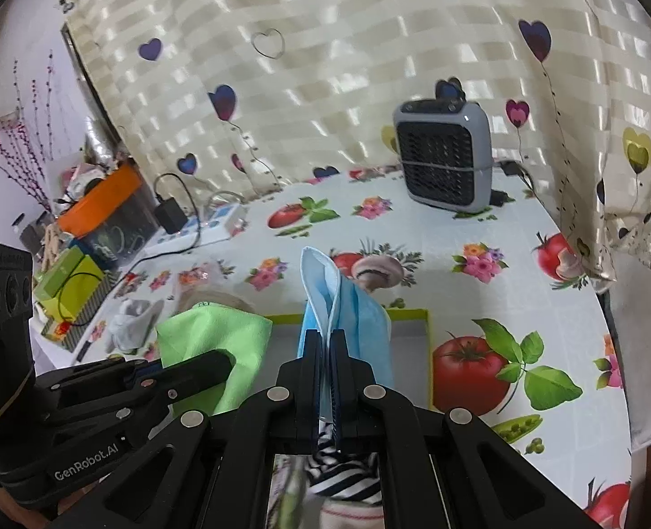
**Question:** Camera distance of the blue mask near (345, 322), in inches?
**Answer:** 5.1

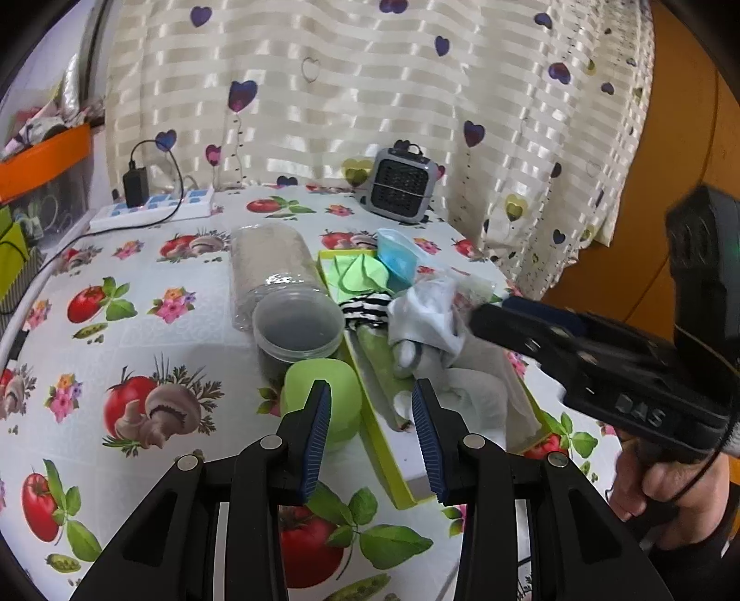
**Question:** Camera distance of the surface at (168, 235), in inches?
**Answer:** 12.7

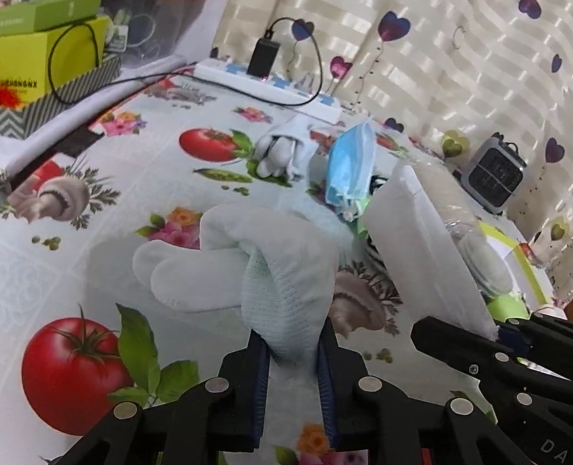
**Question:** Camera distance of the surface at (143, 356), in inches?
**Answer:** 5.0

